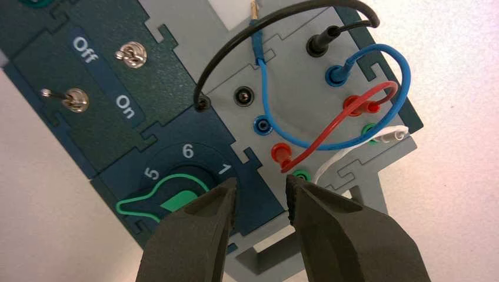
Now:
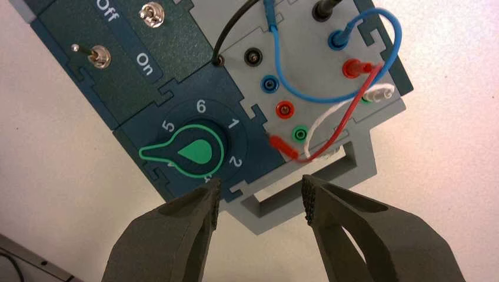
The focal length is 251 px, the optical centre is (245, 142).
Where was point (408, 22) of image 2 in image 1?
[406, 52]
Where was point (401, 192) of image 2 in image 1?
[415, 233]
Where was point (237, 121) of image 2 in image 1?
[228, 166]
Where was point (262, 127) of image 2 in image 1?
[256, 173]
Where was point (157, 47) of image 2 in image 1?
[139, 88]
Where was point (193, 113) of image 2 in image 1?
[179, 158]
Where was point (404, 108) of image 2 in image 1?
[415, 147]
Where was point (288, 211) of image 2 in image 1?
[289, 267]
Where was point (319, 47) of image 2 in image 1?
[316, 83]
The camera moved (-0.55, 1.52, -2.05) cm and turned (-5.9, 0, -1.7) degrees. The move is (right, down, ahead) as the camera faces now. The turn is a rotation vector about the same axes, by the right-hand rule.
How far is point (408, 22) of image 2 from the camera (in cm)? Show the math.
In image 1: (406, 52)
Lens distortion: small
With the camera's turn undone = (406, 52) rotated by (5.9, 0, 1.7) degrees = (416, 27)
Disparity in x = 416 - 408 = 8 px, too small to triangulate
Estimated depth ≈ 24.4 cm
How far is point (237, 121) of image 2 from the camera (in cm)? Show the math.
In image 1: (228, 166)
Lens distortion: small
With the camera's turn undone = (228, 166) rotated by (5.9, 0, 1.7) degrees = (228, 140)
Disparity in y = 140 - 121 = 19 px
Pixels from centre = 140 - 142 = -2 px
Depth = (focal length × move down - pixels from centre × move ahead) / disparity = (251 × 1.52 - (-2) × (-2.05)) / 19 = (381.52 - 4.1) / 19 = 377.42 / 19 = 19.9 cm
